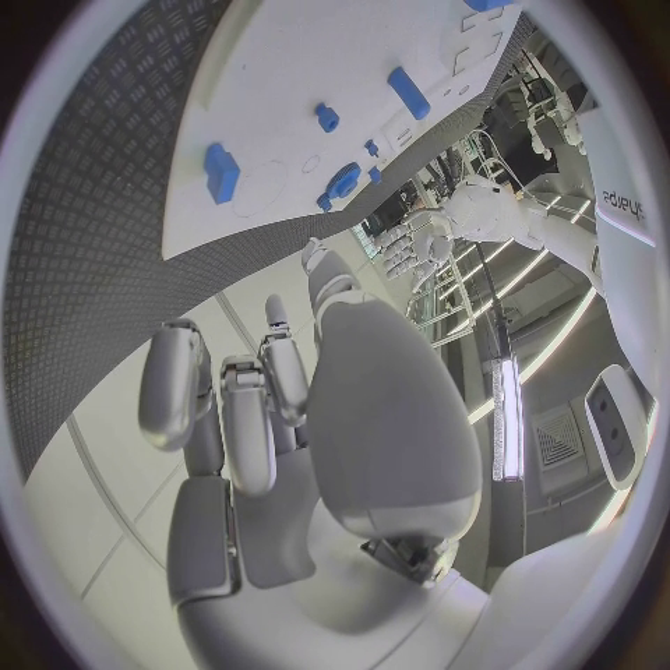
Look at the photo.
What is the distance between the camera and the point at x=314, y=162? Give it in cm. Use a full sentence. The camera's distance to the point at x=314, y=162 comes out to 17.7 cm.
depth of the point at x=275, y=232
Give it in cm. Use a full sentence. The point at x=275, y=232 has a depth from the camera of 30.1 cm.
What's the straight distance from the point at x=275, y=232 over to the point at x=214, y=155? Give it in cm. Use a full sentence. The point at x=275, y=232 and the point at x=214, y=155 sit about 22.9 cm from each other.
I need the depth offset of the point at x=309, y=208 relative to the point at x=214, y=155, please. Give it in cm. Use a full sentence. From the viewpoint, the point at x=309, y=208 is farther than the point at x=214, y=155 by approximately 21.0 cm.
